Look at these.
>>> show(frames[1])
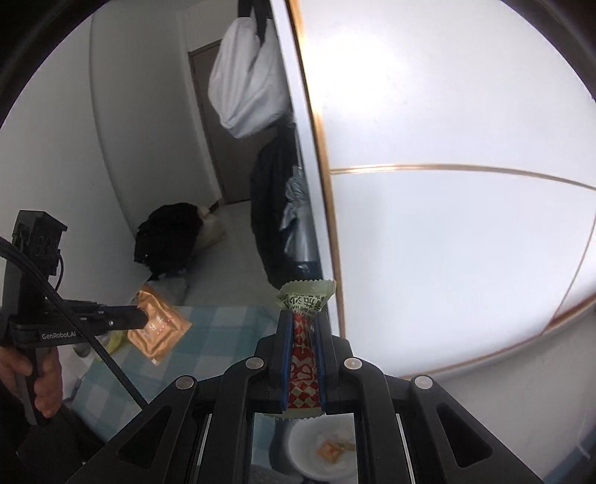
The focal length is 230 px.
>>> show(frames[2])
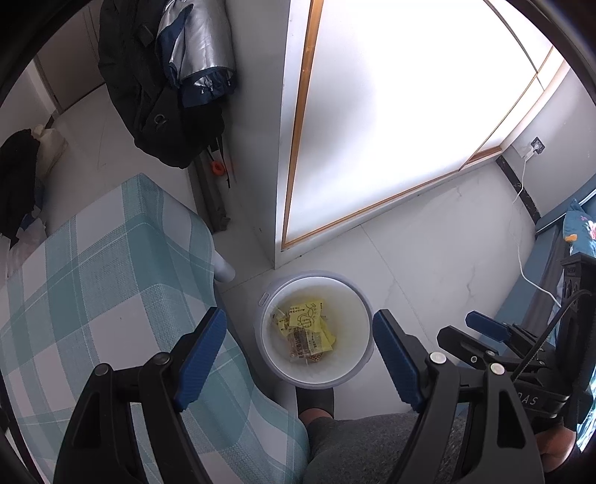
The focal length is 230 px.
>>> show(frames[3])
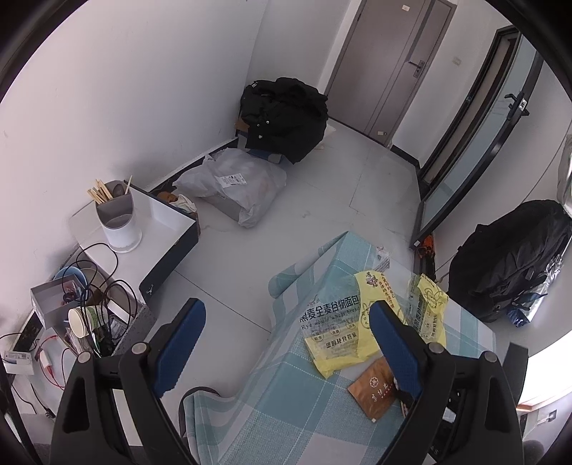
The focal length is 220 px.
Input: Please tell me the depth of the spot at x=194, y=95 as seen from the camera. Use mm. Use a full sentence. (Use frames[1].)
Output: The spot at x=194, y=95 is at a depth of 1867 mm.
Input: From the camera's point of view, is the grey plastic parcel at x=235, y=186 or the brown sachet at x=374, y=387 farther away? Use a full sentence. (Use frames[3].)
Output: Of the brown sachet at x=374, y=387 and the grey plastic parcel at x=235, y=186, the more distant from the viewpoint is the grey plastic parcel.
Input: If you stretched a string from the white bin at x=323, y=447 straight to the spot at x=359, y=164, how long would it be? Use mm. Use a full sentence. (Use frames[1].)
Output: The vector from the white bin at x=323, y=447 to the spot at x=359, y=164 has a length of 682 mm.
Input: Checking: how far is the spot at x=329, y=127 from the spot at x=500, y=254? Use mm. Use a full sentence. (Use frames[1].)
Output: Measured point to point, the spot at x=329, y=127 and the spot at x=500, y=254 are 366 mm apart.
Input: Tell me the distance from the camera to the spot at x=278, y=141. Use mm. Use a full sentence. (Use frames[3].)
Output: The scene depth at the spot at x=278, y=141 is 875 mm.
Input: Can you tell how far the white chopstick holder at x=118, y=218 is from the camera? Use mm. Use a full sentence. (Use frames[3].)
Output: The white chopstick holder at x=118, y=218 has a depth from the camera of 451 mm.
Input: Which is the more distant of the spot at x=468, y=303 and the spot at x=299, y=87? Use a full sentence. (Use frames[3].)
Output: As for the spot at x=468, y=303 and the spot at x=299, y=87, the farther away is the spot at x=299, y=87.
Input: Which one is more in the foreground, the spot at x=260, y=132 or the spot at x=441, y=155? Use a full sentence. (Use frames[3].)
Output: Measured from the camera, the closer of the spot at x=260, y=132 and the spot at x=441, y=155 is the spot at x=260, y=132.
